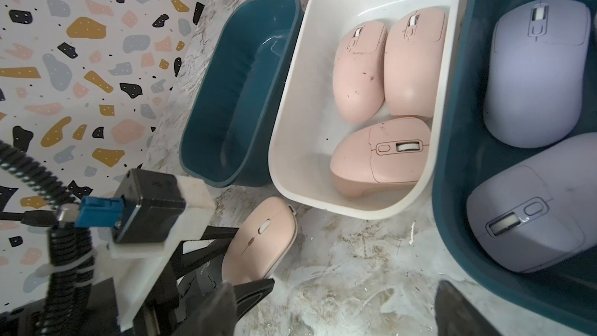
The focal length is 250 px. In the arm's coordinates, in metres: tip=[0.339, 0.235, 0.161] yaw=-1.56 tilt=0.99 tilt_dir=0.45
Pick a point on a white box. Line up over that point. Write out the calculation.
White box: pixel (288, 145)
Where the gripper would land: (432, 280)
Error right in the image ≈ -0.117 m
Error up in the image ≈ 0.116 m
Image right, in the arm's axes = (cos(yaw), sin(yaw)) = (cos(-1.56), sin(-1.56)) = (0.011, -1.000)
Image up, in the arm's axes = (-sin(yaw), cos(yaw)) = (1.000, 0.011)
Move = error right × image right + error up × image up = -0.117 × (0.011, -1.000) + 0.116 × (1.000, 0.011) = (0.115, 0.118) m
Goal = tip + move = (0.339, 0.235) + (0.115, 0.118) = (0.454, 0.353) m
Distance to move = √(0.115² + 0.118²) = 0.165 m
Lined up already (within 0.02 m)? 0.165 ≥ 0.02, so no
